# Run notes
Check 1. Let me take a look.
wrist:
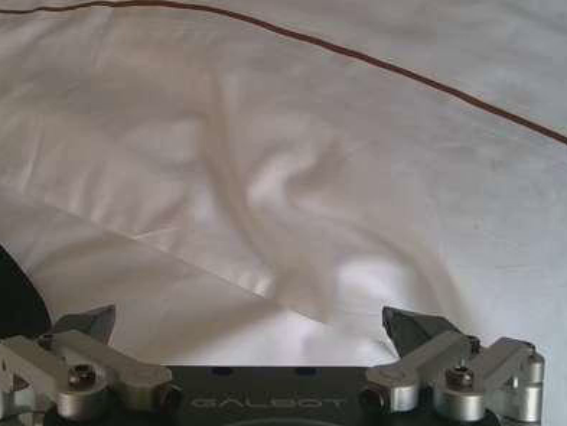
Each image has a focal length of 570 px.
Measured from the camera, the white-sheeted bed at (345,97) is 33.7 cm away.
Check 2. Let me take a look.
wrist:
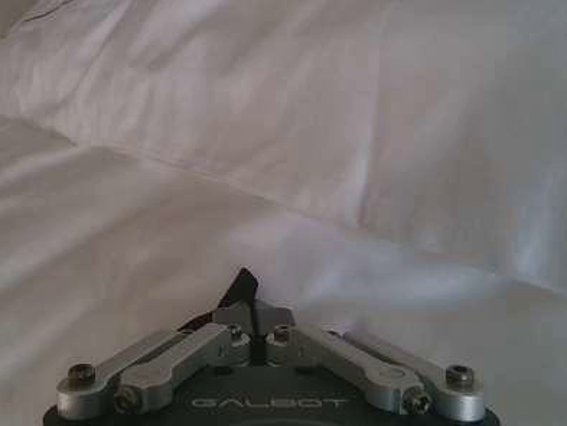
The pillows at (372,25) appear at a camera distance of 20.6 cm.
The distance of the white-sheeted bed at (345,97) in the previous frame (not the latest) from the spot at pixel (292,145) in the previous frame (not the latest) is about 4.3 cm.
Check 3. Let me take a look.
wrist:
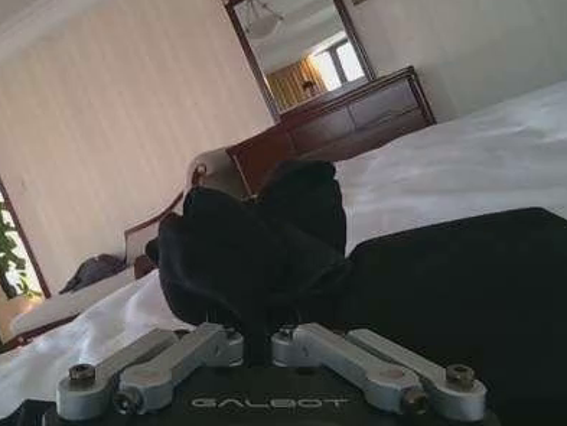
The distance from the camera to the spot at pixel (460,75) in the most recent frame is 346.6 cm.
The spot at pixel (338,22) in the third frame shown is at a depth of 353.8 cm.
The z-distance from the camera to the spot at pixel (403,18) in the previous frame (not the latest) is 19.5 cm.
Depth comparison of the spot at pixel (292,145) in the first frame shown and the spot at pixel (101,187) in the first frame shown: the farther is the spot at pixel (101,187) in the first frame shown.
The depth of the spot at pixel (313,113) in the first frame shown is 33.4 cm.
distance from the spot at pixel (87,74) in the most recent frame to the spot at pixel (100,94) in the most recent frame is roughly 18.3 cm
